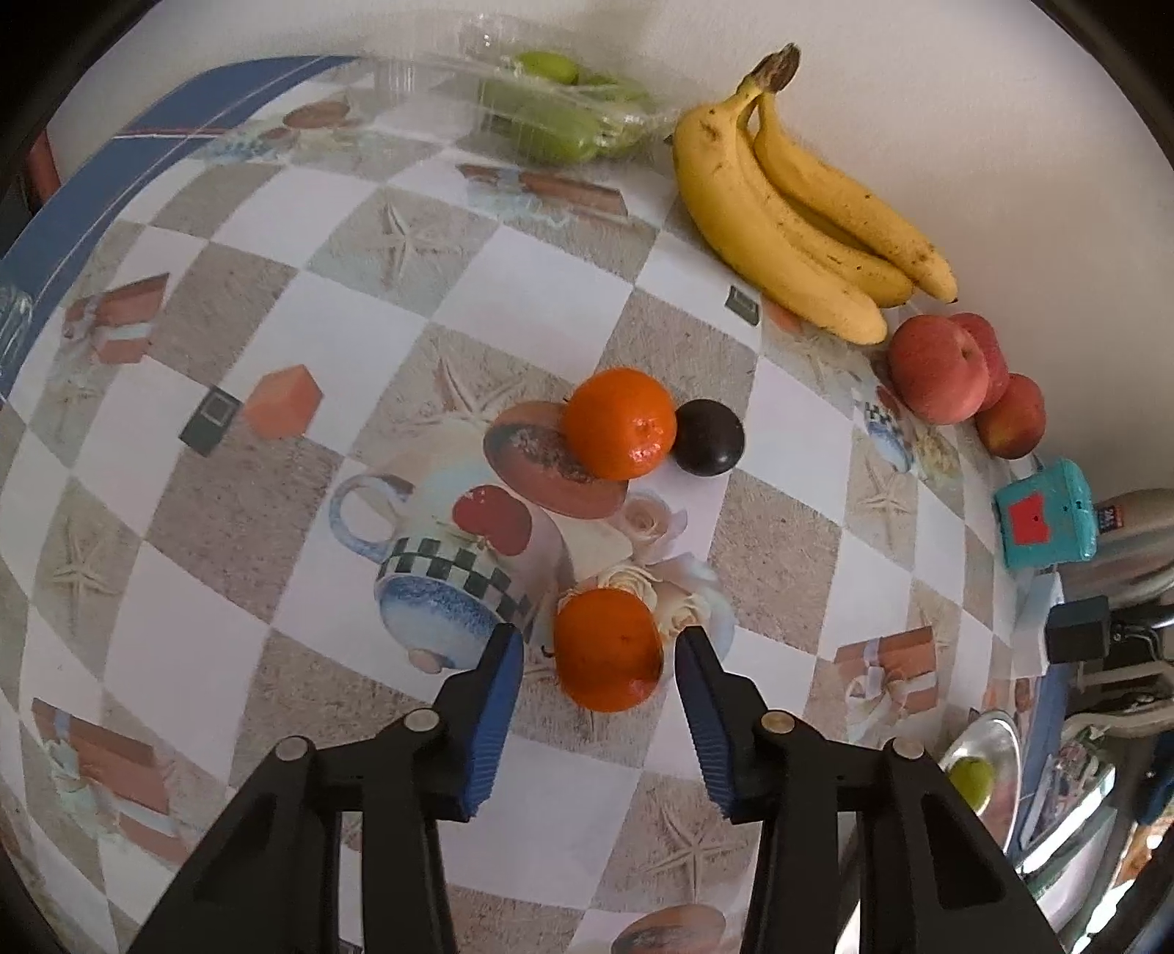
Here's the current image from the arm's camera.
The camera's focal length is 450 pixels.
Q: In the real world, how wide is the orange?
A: My estimate is 3.1cm.
